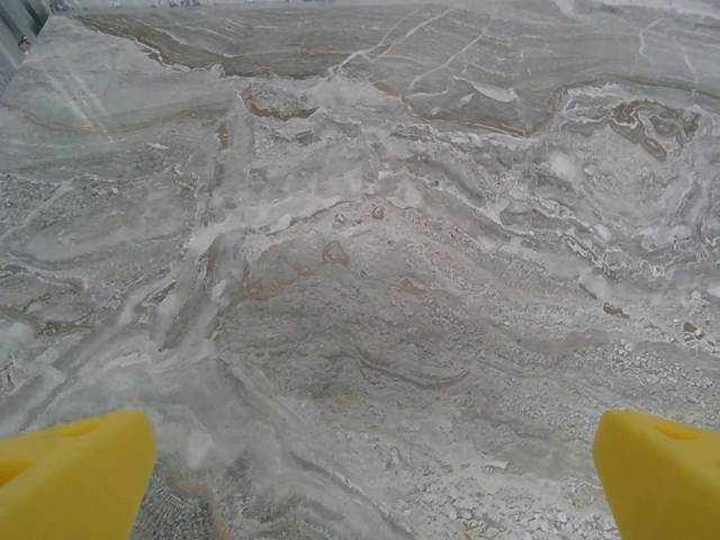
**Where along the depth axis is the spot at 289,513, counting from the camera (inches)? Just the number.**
7

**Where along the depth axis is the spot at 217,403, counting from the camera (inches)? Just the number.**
8

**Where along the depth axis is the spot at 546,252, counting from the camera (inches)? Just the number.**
9

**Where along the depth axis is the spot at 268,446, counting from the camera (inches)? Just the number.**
7

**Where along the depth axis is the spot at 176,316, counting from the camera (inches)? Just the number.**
9

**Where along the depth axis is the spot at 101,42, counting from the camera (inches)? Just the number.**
13

